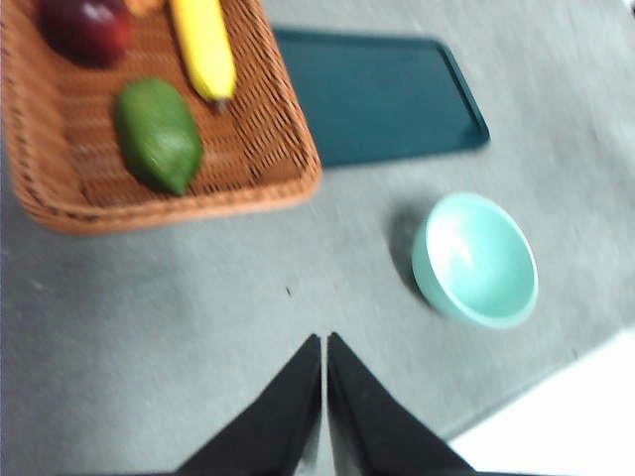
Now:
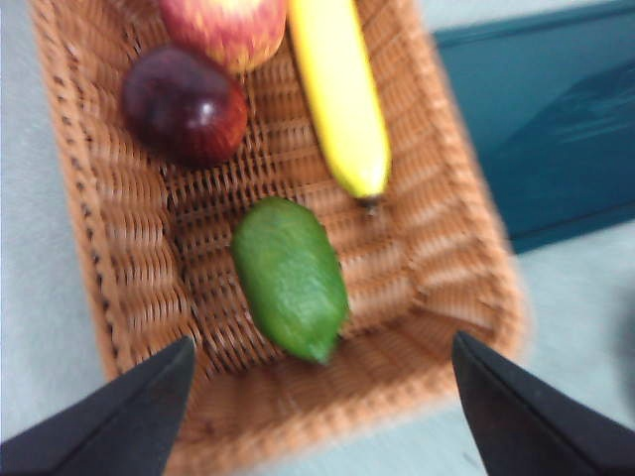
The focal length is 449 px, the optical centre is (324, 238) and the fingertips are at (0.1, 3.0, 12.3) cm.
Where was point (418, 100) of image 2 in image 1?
[256, 40]
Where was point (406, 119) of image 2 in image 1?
[248, 53]
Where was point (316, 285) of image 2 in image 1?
[178, 129]
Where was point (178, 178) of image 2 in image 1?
[69, 74]
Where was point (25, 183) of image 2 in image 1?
out of view
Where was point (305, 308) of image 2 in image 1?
[169, 142]
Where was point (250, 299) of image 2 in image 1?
[127, 137]
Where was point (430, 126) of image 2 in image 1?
[264, 55]
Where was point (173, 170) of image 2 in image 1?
[66, 67]
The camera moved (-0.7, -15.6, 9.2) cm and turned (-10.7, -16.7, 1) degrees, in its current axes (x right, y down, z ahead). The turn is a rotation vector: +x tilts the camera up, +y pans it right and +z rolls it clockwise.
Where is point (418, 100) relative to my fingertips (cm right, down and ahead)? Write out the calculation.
Match in image 1: (256, 40)
Lens distortion: small
With the camera's turn undone = (256, 40) rotated by (10.7, 16.7, -1) degrees = (383, -70)
Parallax in y = -70 - 100 = -170 px
Pixels from centre = -70 - 238 = -308 px
Depth = (focal length · move down - pixels from centre · move ahead) / parallax = (449 · (-15.6) - (-308) · 9.2) / (-170) = (-7004.4 - (-2833.6)) / (-170) = -4170.8 / (-170) = 24.5 cm
Right of the camera = (x - centre x) · depth / focal length = (418 - 324) · 24.5 / 449 = 5.1 cm
Down from the camera = (y - centre y) · depth / focal length = (100 - 238) · 24.5 / 449 = -7.5 cm
Offset = (right, down, depth) - fingertips = (5.1, -7.5, 24.5) - (0.1, 3.0, 12.3) = (5.0, -10.5, 12.2) cm
Between the fingers? no
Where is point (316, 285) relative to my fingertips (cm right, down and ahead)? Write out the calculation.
Match in image 1: (178, 129)
Lens distortion: small
With the camera's turn undone = (178, 129) rotated by (10.7, 16.7, -1) degrees = (307, 44)
Parallax in y = 44 - 285 = -241 px
Pixels from centre = 44 - 238 = -194 px
Depth = (focal length · move down - pixels from centre · move ahead) / parallax = (449 · (-15.6) - (-194) · 9.2) / (-241) = (-7004.4 - (-1784.8)) / (-241) = -5219.6 / (-241) = 21.7 cm
Right of the camera = (x - centre x) · depth / focal length = (316 - 324) · 21.7 / 449 = -0.4 cm
Down from the camera = (y - centre y) · depth / focal length = (285 - 238) · 21.7 / 449 = 2.3 cm
Offset = (right, down, depth) - fingertips = (-0.4, 2.3, 21.7) - (0.1, 3.0, 12.3) = (-0.5, -0.7, 9.4) cm
Between the fingers? no
